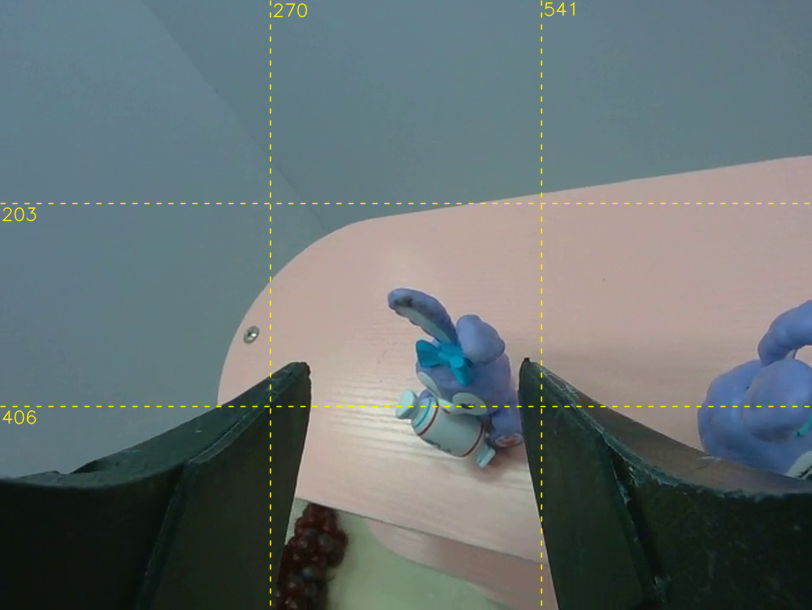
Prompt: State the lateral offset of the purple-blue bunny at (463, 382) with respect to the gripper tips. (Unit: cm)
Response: About 1.7 cm right.

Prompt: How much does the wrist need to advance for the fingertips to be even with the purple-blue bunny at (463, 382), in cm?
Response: 0.8 cm.

